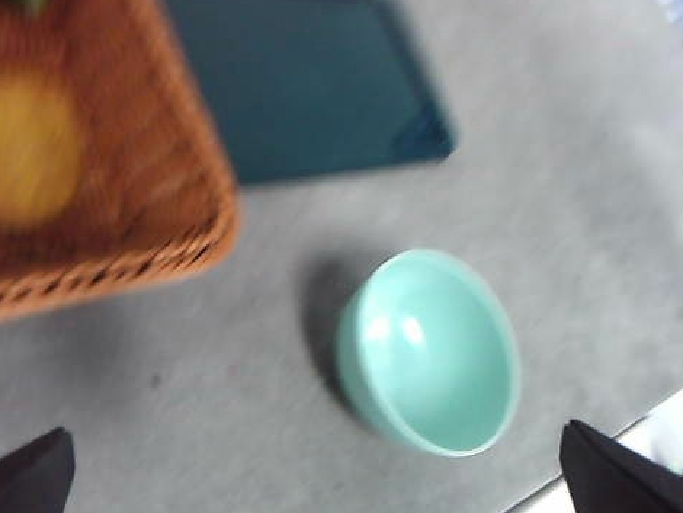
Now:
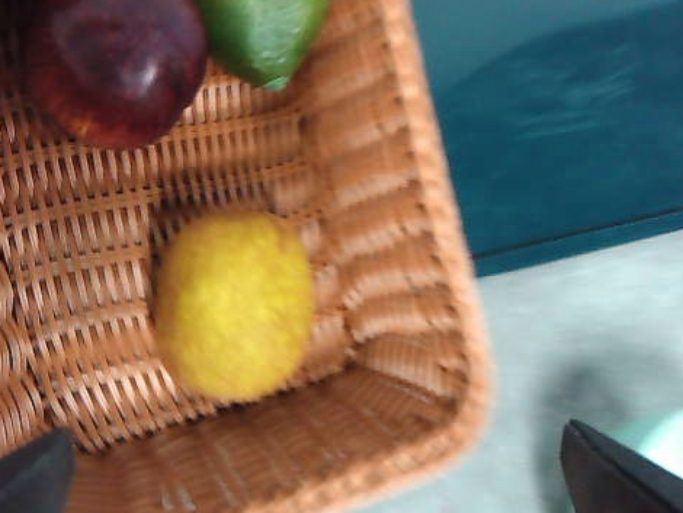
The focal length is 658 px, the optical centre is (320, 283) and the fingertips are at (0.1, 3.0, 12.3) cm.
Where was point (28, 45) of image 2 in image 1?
out of view
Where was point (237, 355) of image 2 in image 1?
[12, 169]
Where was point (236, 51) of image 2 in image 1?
out of view
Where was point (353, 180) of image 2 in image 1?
[112, 88]
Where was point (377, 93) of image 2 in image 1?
[119, 18]
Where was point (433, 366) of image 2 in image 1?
[191, 208]
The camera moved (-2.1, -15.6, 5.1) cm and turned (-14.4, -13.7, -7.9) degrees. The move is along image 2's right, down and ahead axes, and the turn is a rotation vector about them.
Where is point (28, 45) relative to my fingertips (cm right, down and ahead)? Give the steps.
In image 1: out of view, so can't triangulate
Depth ≈ 22.1 cm
Right of the camera = (x − centre x) × depth / focal length = (28 − 320) × 22.1 / 658 = -9.8 cm
Down from the camera = (y − centre y) × depth / focal length = (45 − 283) × 22.1 / 658 = -8.0 cm
From the fingertips = (right, down, depth) − fingertips = (-9.8, -8.0, 22.1) − (0.1, 3.0, 12.3) = (-9.9, -11.0, 9.8) cm
Is that point where the fingertips would close? no
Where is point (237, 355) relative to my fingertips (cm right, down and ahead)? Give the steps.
In image 1: (12, 169)
Lens distortion: small
Corrected for the turn = (12, 169) rotated by (14.4, 13.7, 7.9) degrees = (200, -29)
Parallax in y = -29 − 355 = -384 px
Pixels from centre = -29 − 283 = -312 px
Depth = (focal length × move down − pixels from centre × move ahead) / parallax = (658 × (-15.6) − (-312) × 5.1) / (-384) = (-10264.8 − (-1591.2)) / (-384) = -8673.6 / (-384) = 22.6 cm
Right of the camera = (x − centre x) × depth / focal length = (237 − 320) × 22.6 / 658 = -2.9 cm
Down from the camera = (y − centre y) × depth / focal length = (355 − 283) × 22.6 / 658 = 2.5 cm
From the fingertips = (right, down, depth) − fingertips = (-2.9, 2.5, 22.6) − (0.1, 3.0, 12.3) = (-3.0, -0.5, 10.3) cm
Is that point where the fingertips would close? no
